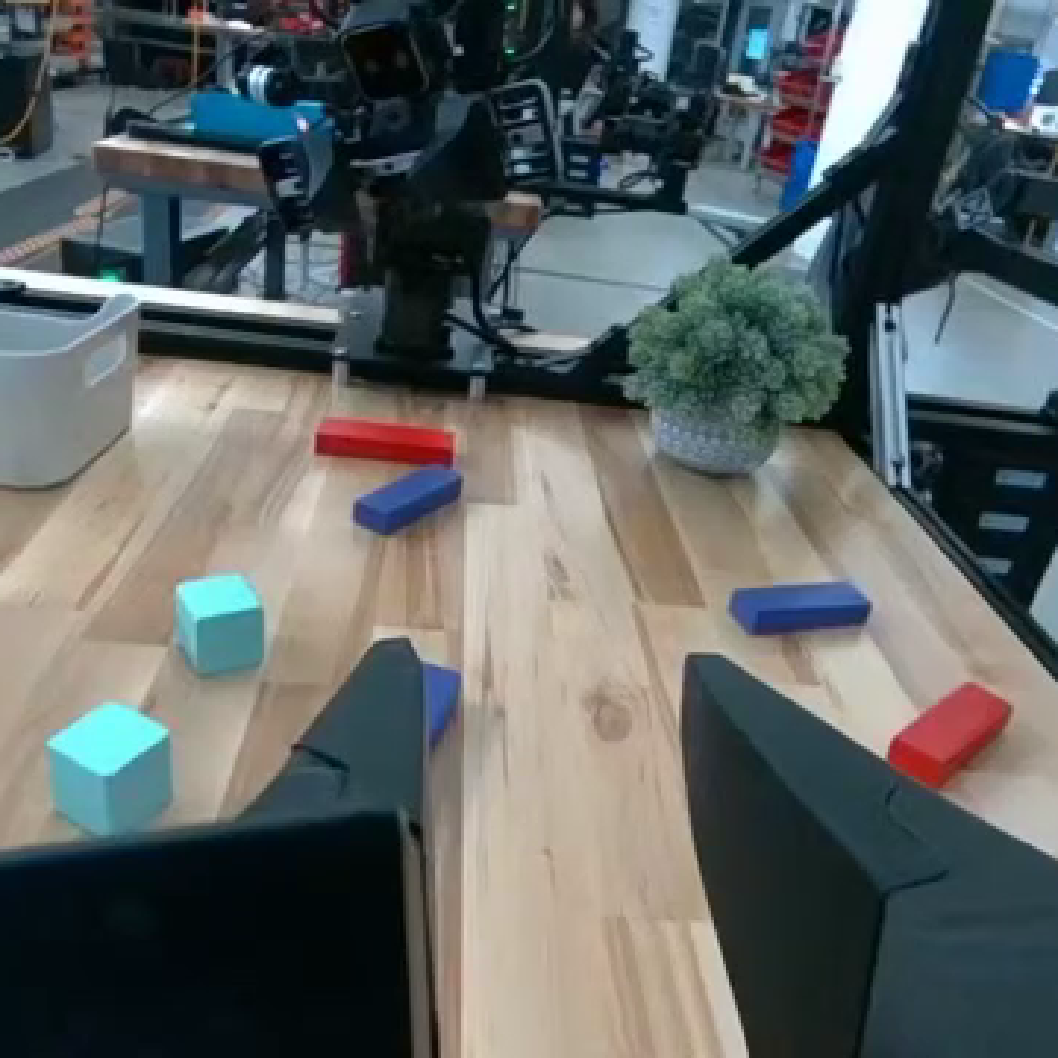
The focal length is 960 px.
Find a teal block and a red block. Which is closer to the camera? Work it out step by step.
Teal block: at (110, 750), depth ≈ 32.2 cm
Red block: at (365, 439), depth ≈ 62.6 cm
Comparison: 32.2 < 62.6
Answer: teal block
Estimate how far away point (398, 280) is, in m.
0.75
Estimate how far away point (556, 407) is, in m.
0.77
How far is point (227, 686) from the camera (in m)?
0.41
